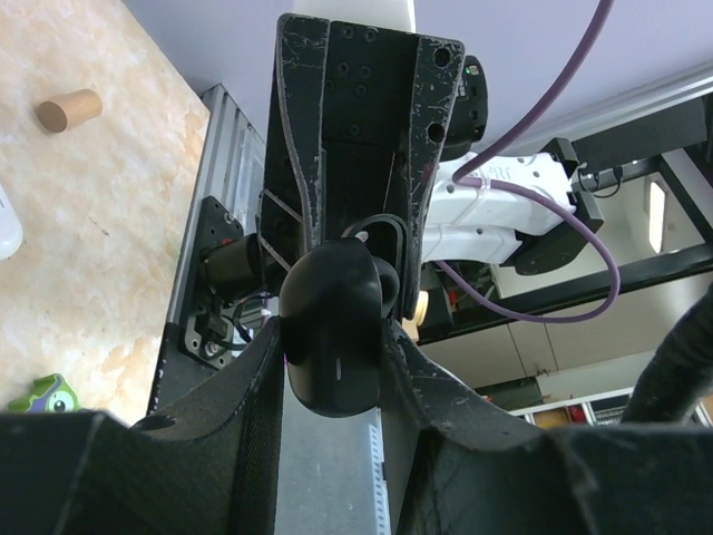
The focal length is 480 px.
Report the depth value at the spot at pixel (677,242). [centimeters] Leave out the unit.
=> 420.7
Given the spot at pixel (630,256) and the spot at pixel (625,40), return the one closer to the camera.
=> spot at pixel (625,40)
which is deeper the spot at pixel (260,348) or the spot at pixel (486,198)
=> spot at pixel (486,198)
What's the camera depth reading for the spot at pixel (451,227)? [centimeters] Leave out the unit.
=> 46.8
